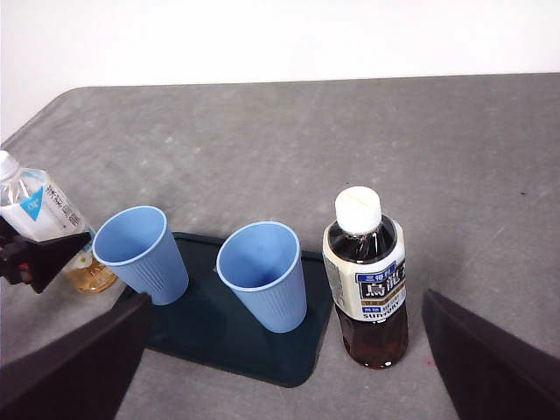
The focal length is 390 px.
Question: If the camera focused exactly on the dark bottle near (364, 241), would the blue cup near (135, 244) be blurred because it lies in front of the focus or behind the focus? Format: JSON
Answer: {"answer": "behind the focus"}

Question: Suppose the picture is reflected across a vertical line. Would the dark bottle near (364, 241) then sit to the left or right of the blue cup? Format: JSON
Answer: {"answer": "left"}

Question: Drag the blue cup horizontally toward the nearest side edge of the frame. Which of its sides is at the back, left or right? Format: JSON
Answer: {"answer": "right"}

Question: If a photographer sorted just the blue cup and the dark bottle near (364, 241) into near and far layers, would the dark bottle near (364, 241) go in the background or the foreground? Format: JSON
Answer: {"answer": "the foreground"}

